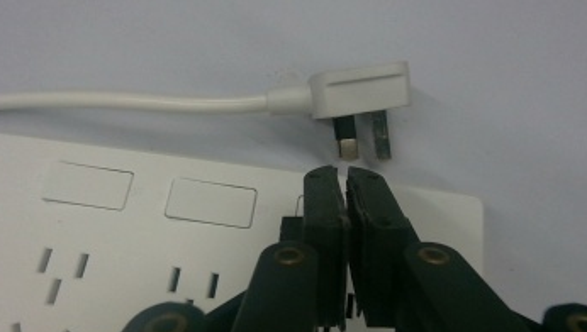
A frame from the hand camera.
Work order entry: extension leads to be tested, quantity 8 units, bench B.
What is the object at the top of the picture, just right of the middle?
A white electrical plug
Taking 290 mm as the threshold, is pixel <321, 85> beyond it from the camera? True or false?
False.
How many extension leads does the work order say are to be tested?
The work order says 8 units are to be tested.
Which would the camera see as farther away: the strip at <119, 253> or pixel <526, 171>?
Pixel <526, 171>.
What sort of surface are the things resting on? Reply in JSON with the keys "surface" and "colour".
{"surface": "plain, smooth flat surface", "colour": "pale grey"}
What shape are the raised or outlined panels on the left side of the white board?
They are rectangles with slightly rounded corners.
